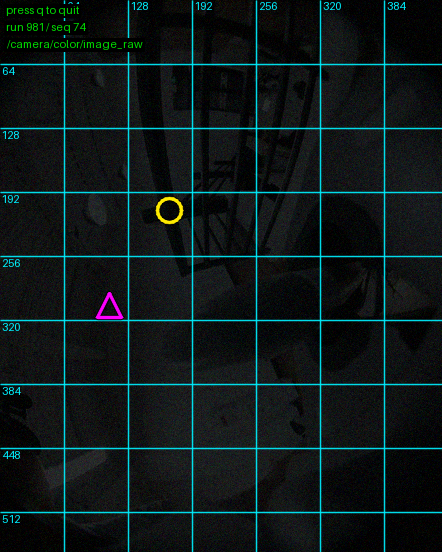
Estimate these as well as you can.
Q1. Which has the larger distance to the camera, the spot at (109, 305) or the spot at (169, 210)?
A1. spot at (109, 305)

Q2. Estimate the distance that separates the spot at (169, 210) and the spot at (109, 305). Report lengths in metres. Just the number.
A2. 2.56

